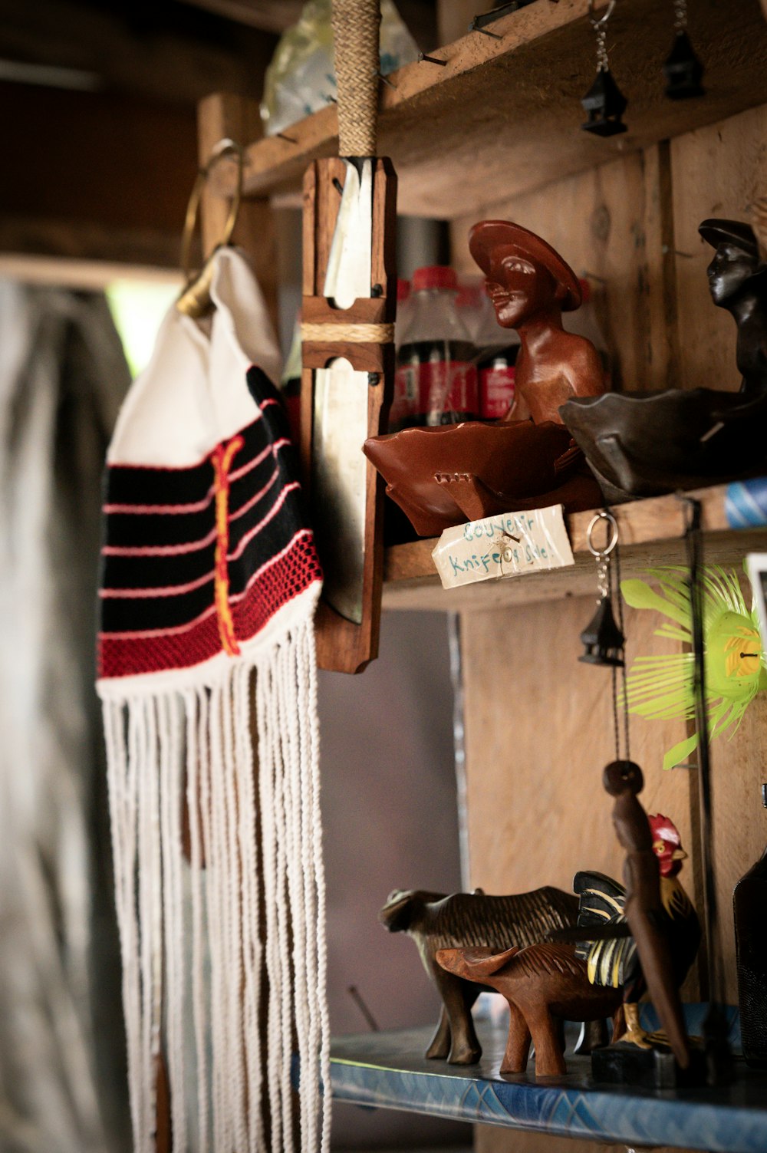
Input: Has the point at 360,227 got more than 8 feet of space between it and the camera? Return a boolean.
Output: false
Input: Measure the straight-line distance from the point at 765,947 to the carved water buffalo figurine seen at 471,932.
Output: Going straight from the point at 765,947 to the carved water buffalo figurine seen at 471,932 covers 0.7 feet.
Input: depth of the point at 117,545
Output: The point at 117,545 appears at a camera distance of 5.5 feet.
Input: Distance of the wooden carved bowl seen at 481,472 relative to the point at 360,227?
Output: The 3D distance between the point at 360,227 and the wooden carved bowl seen at 481,472 comes to 0.9 feet.
